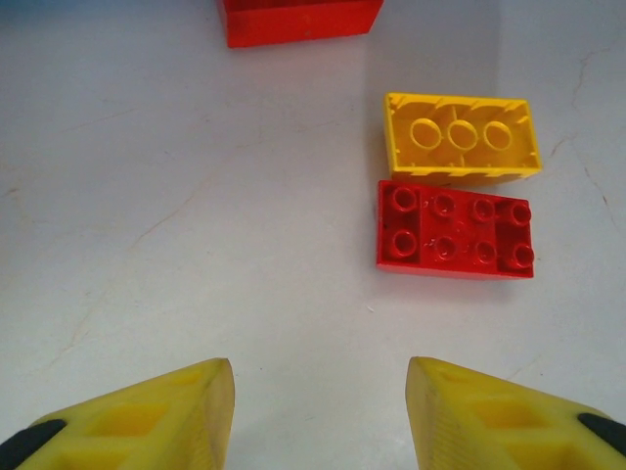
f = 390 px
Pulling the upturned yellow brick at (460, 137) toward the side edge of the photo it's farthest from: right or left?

left

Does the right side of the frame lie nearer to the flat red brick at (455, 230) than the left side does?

yes

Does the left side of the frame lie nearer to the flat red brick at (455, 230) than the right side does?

no

